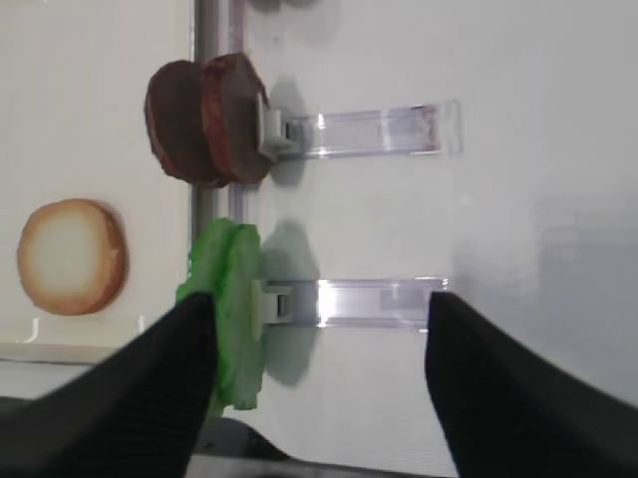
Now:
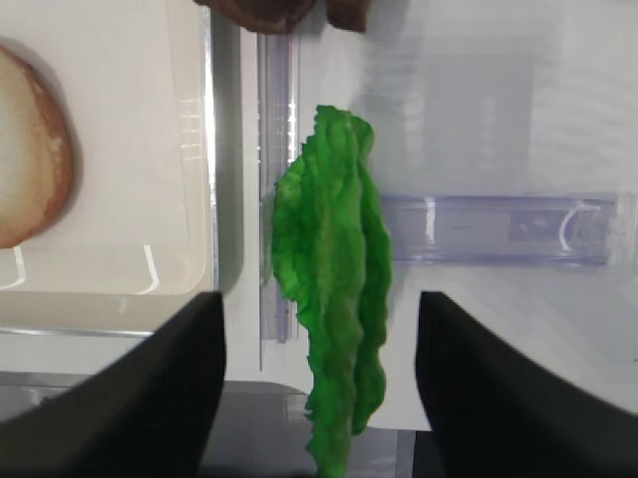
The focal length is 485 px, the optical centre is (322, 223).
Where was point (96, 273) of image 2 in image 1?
[128, 335]
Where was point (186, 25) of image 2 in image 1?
[189, 188]
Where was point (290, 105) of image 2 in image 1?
hidden
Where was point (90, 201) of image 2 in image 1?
[130, 289]
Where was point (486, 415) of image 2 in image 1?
on the gripper
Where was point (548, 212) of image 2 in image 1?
[404, 291]
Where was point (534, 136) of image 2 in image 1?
[387, 241]
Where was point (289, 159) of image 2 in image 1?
hidden
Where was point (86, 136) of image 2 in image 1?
[132, 251]
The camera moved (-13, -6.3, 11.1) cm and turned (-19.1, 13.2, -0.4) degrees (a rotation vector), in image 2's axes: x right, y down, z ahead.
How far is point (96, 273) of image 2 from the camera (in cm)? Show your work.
Same point in image 1: (128, 335)
Lens distortion: small
Without the rotation = (128, 335) rotated by (19.1, -13.2, 0.4) degrees = (-12, 172)
Shift in x = -12 - 96 = -108 px
Pixels from centre = -12 - 322 = -334 px
Depth = (focal length * move right - pixels from centre * move ahead) / shift = (485 * (-13) - (-334) * 11.1) / (-108) = (-6305 - (-3707.4)) / (-108) = -2597.6 / (-108) = 24.1 cm
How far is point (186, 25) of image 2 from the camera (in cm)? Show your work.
Same point in image 1: (189, 188)
Lens distortion: small
Without the rotation = (189, 188) rotated by (19.1, -13.2, 0.4) degrees = (39, -1)
Shift in x = 39 - 186 = -147 px
Pixels from centre = 39 - 322 = -283 px
Depth = (focal length * move right - pixels from centre * move ahead) / shift = (485 * (-13) - (-283) * 11.1) / (-147) = (-6305 - (-3141.3)) / (-147) = -3163.7 / (-147) = 21.5 cm
